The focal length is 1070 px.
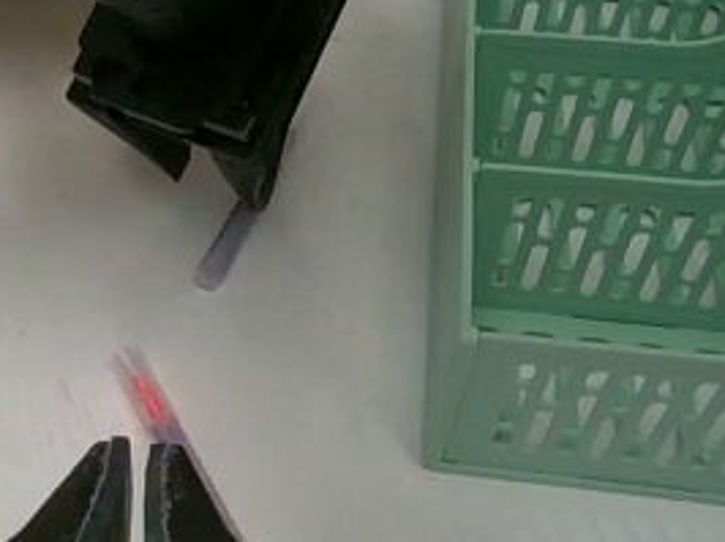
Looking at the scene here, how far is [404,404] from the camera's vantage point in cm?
45.0

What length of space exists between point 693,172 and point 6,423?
1.086 ft

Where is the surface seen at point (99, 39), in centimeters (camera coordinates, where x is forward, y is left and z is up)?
(41.3, 10.3, 9.0)

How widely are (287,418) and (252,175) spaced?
0.329 feet

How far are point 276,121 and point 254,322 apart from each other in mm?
97

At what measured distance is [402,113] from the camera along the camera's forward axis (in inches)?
22.23

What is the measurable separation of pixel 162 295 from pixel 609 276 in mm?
190

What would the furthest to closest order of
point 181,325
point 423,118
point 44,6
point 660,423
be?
point 44,6 → point 423,118 → point 181,325 → point 660,423

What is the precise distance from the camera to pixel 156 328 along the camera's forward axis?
1.521ft

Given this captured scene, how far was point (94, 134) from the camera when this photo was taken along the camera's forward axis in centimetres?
53.9

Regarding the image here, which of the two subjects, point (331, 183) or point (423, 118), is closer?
point (331, 183)

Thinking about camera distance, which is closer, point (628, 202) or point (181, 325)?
point (628, 202)

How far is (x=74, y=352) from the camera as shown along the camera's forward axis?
0.45m

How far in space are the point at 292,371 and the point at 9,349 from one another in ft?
0.41

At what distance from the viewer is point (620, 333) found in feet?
1.56

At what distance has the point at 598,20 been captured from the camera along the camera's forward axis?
560 millimetres

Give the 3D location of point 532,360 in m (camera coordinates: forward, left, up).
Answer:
(0.373, -0.056, -0.031)

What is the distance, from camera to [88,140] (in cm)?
53.5

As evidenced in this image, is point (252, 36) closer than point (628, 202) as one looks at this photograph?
Yes

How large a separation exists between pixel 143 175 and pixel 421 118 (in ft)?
0.48

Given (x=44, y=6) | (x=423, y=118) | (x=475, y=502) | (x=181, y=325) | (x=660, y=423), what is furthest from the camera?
(x=44, y=6)

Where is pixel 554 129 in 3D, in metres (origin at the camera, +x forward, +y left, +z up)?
(0.508, -0.084, 0.063)

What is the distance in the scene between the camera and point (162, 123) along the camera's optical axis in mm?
406
